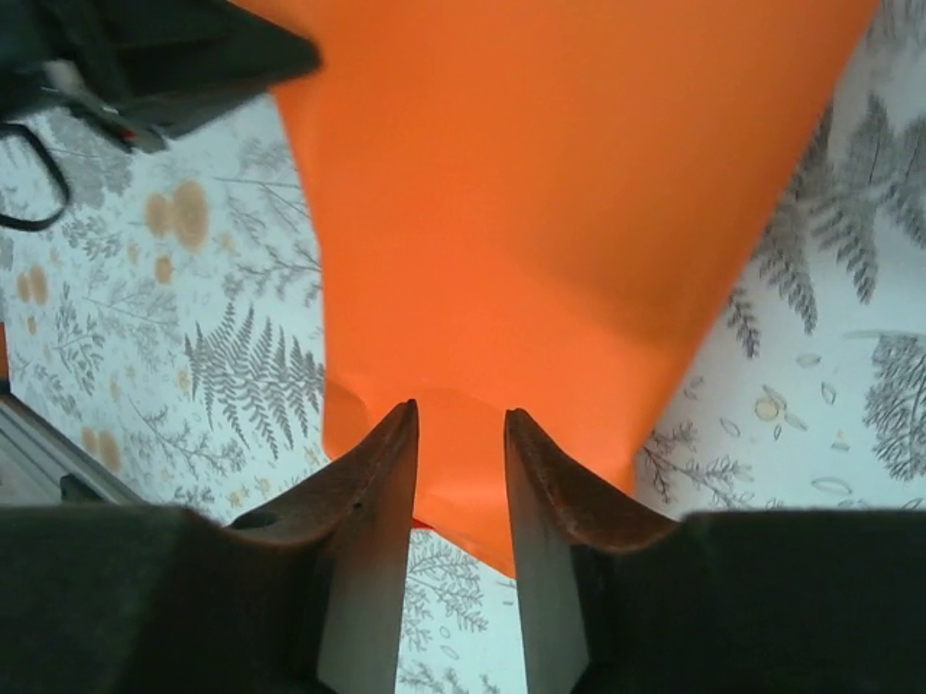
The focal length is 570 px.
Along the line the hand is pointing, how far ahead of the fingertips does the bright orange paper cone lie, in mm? Approximately 98 millimeters.
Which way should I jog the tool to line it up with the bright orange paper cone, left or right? Right.
